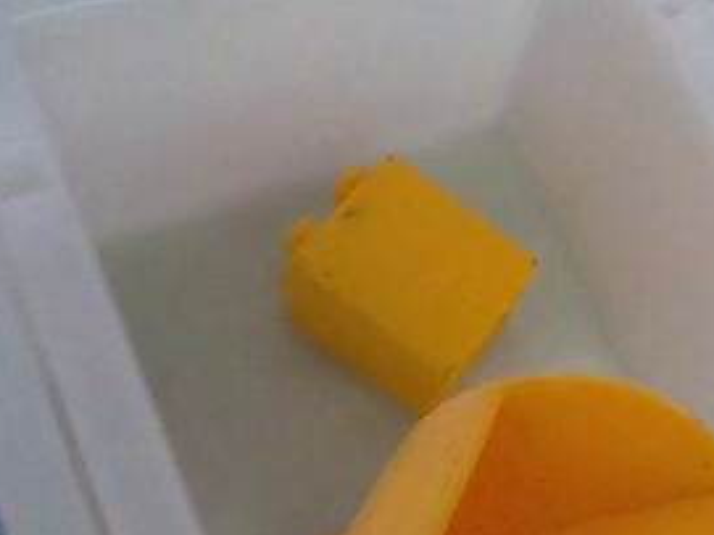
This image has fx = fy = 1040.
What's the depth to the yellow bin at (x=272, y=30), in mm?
190 mm.
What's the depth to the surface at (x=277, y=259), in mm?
237 mm.
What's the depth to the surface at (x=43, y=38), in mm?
172 mm.
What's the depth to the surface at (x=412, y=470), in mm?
90 mm.
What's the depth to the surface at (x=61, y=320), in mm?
149 mm.
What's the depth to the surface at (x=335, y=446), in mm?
221 mm.
